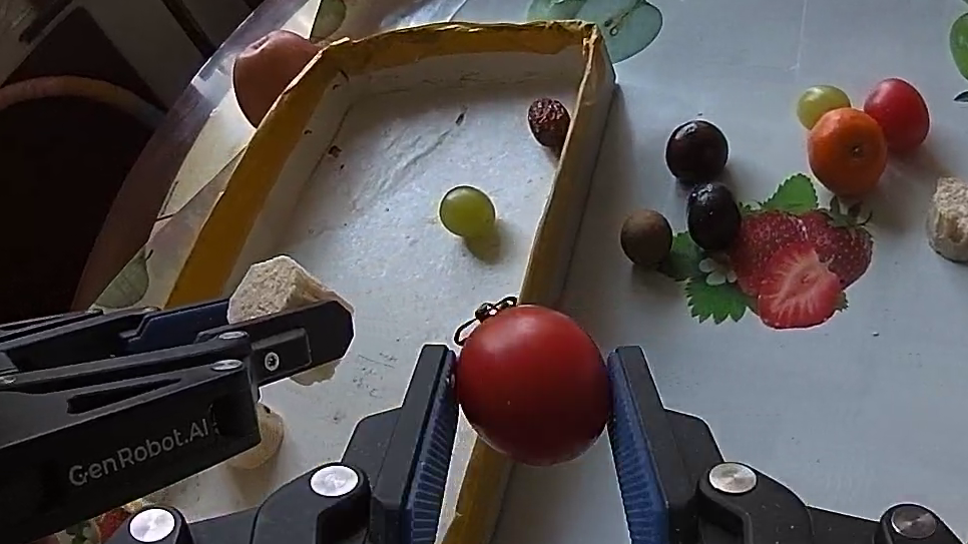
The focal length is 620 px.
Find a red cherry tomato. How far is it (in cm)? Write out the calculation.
Location: (530, 376)
Edges: (482, 322), (586, 448)
Size in pixels = sqrt((586 - 482)**2 + (448 - 322)**2) = 163 px
Physical size ~ 3.1 cm
Depth = focal length * physical size / size in pixels = 620 * 3.1 / 163 = 11.8 cm
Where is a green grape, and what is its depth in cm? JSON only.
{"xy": [463, 208], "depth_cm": 28.3}
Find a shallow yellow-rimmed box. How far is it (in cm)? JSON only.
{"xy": [391, 118], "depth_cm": 37.3}
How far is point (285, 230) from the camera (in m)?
0.346
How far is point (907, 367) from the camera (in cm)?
18.8
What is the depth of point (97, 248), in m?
0.508
